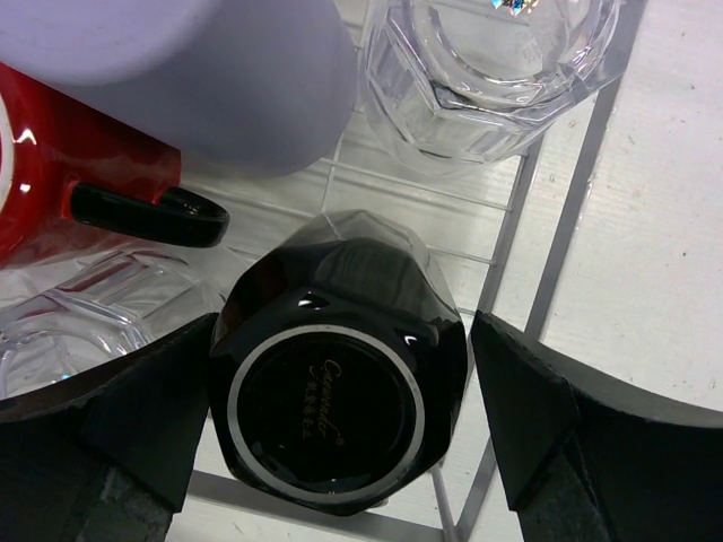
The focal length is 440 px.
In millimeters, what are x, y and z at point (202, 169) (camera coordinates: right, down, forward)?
(-93, -59, 247)

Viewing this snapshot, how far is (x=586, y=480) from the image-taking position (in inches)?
3.22

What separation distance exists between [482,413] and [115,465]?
0.22 meters

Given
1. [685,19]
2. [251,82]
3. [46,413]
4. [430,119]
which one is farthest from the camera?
[685,19]

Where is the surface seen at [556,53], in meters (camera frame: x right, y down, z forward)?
(0.049, -0.057, 0.113)

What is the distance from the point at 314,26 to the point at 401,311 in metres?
0.08

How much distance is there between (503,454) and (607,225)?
17.7cm

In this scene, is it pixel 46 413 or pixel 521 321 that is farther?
pixel 521 321

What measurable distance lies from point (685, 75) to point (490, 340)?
20.9 cm

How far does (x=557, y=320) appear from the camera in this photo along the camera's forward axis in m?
0.26

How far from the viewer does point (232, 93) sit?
0.10 metres

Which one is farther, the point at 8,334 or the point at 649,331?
the point at 649,331

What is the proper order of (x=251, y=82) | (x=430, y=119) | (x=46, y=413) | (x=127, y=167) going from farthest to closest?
(x=127, y=167)
(x=430, y=119)
(x=251, y=82)
(x=46, y=413)

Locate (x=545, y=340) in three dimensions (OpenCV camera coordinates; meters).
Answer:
(0.105, 0.039, 0.261)

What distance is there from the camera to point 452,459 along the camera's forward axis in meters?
0.27

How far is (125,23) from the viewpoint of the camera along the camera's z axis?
0.08 meters

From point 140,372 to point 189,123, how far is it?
60 millimetres

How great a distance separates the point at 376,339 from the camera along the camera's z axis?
0.353ft

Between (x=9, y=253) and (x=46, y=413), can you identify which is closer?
(x=46, y=413)

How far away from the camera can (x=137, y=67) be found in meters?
0.08

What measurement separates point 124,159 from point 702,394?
0.33 meters

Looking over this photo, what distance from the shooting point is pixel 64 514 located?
77 millimetres

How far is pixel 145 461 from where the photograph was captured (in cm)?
10.2
